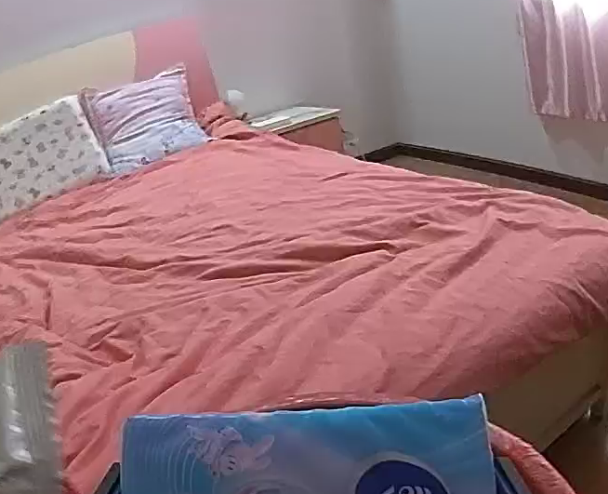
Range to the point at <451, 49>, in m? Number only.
2.71
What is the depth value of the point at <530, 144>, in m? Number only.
2.53
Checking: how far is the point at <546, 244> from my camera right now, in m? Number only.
0.98
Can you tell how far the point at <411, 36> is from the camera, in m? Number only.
2.90
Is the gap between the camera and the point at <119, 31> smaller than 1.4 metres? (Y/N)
N.
